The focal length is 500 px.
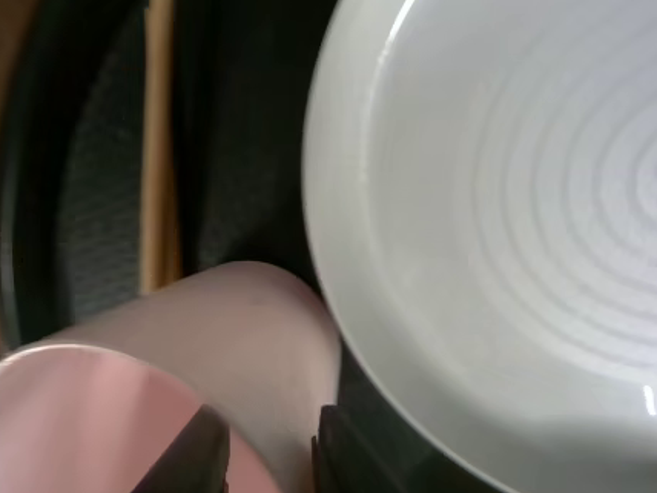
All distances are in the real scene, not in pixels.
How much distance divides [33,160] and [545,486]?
0.190 meters

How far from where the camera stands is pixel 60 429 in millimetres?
109

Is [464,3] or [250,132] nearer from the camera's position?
[464,3]

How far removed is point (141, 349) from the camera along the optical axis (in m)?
0.088

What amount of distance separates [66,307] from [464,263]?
0.498ft

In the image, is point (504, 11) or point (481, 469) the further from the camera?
point (481, 469)

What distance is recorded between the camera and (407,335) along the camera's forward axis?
0.152m

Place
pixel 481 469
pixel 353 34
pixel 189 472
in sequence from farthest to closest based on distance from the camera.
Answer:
pixel 481 469 → pixel 353 34 → pixel 189 472

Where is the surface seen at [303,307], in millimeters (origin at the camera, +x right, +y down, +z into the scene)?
(-8, 18, 145)

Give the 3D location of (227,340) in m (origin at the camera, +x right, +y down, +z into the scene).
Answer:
(-0.021, 0.019, 0.102)

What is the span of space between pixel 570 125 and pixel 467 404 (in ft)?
0.271

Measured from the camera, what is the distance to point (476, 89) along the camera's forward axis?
13.1 cm

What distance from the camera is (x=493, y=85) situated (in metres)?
0.130

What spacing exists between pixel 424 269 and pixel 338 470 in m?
0.088

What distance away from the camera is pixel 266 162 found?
0.507ft

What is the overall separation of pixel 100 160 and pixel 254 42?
69 millimetres

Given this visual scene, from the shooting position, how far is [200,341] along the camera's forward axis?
97mm

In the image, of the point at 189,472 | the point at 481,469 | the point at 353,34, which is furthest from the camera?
the point at 481,469

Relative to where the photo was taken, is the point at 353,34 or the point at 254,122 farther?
the point at 254,122

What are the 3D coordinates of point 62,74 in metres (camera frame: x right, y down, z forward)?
(-0.086, -0.056, 0.152)

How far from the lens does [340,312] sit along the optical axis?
0.140m

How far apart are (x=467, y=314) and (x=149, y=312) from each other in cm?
9.1

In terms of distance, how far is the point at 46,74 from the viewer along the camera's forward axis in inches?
5.88
